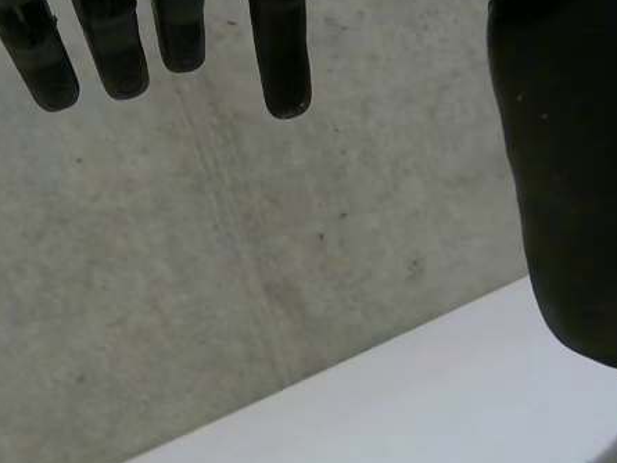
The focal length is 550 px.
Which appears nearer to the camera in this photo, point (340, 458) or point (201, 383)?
point (340, 458)

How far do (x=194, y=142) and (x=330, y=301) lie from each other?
0.807ft

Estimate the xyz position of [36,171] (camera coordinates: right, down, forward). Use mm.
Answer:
(-277, -62, 542)

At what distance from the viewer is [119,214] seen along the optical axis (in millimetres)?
572

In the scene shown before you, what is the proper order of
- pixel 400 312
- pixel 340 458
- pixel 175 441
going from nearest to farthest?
pixel 340 458, pixel 175 441, pixel 400 312

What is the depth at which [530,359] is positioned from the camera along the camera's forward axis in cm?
52.6

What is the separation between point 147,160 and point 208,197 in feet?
0.255

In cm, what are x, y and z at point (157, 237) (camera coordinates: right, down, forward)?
(-16.4, 0.7, 58.5)

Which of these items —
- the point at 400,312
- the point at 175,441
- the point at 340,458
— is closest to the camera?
the point at 340,458

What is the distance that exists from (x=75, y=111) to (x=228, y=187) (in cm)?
18.0

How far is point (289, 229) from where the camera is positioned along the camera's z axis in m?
0.644

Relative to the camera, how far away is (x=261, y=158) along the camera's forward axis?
63.6cm

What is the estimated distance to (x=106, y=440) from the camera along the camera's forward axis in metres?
0.553

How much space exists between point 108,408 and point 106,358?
0.172 ft

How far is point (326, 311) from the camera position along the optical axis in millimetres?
656

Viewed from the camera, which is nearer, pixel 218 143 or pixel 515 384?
pixel 515 384

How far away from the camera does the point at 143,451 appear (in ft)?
1.853

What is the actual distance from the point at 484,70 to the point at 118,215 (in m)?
0.529

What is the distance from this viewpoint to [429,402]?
50.2 centimetres

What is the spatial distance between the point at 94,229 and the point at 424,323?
0.416 metres

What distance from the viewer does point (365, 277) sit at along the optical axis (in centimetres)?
67.8

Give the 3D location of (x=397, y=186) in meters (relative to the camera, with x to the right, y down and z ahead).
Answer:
(0.113, -0.057, 0.703)
